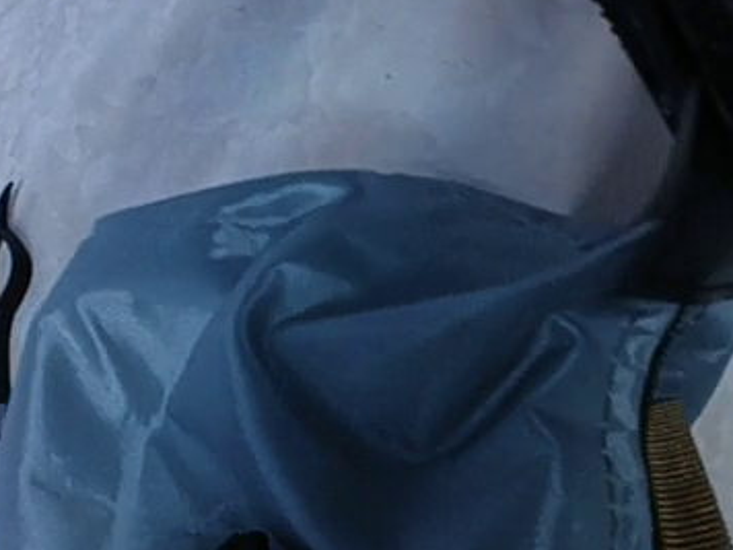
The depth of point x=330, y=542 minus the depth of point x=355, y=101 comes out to -7.5 centimetres.
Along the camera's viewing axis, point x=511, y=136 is 14.6 centimetres out.
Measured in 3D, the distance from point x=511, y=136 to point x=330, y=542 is 9.0 centimetres.
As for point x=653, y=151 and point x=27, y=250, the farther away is point x=27, y=250.
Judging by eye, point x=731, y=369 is 11.4 centimetres from the camera.
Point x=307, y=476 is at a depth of 9.9 centimetres.
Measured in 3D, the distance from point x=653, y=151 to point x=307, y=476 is 8.7 centimetres.
